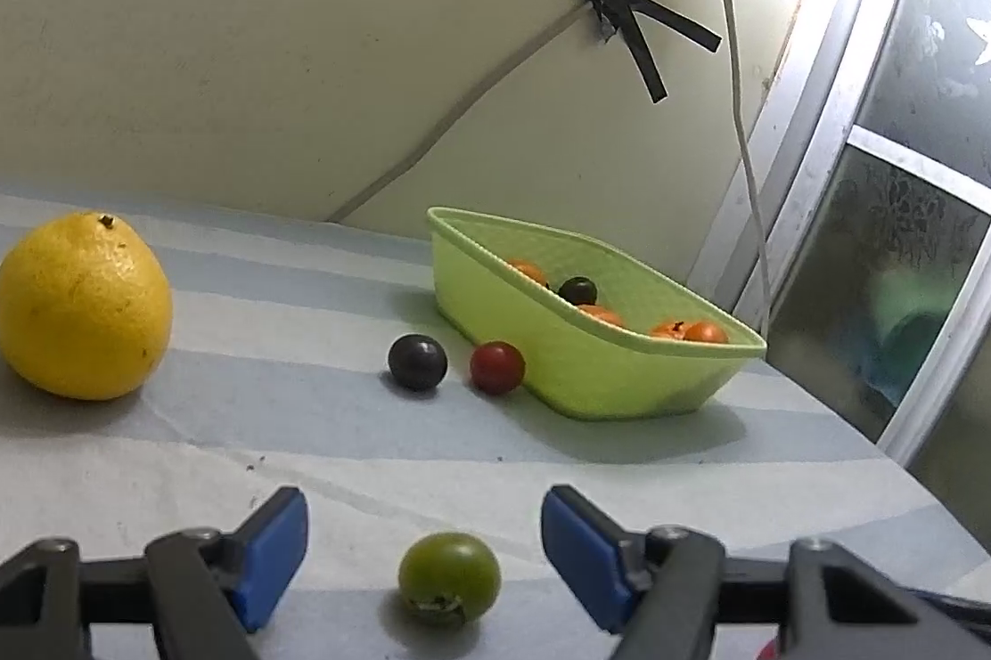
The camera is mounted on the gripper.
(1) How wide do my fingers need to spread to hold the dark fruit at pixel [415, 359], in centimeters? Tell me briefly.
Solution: Just about 2.7 cm.
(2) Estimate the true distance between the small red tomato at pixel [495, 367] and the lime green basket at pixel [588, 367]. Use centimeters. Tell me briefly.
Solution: Straight line: 4.4 cm.
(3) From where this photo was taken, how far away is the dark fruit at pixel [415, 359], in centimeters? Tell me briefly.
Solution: Approximately 29.2 cm.
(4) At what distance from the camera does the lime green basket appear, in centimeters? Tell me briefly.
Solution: 30.1 cm.
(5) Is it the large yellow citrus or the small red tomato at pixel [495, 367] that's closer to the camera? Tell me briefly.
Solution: The large yellow citrus is nearer the lens.
